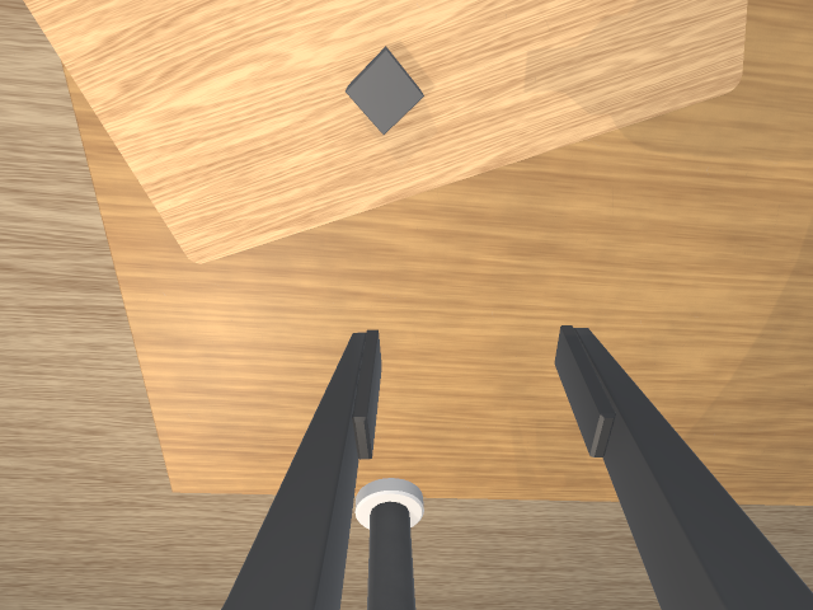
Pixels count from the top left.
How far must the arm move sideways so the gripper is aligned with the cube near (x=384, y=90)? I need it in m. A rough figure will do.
Left by 0.03 m.

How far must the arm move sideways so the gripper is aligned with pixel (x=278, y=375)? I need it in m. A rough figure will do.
Left by 0.16 m.

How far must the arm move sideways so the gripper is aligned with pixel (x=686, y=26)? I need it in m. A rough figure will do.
Right by 0.19 m.

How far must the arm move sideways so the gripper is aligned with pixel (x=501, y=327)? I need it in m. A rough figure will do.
Right by 0.08 m.

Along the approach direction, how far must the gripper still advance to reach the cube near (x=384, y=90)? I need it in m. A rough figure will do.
0.27 m.

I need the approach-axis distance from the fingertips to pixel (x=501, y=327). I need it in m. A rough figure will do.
0.32 m.

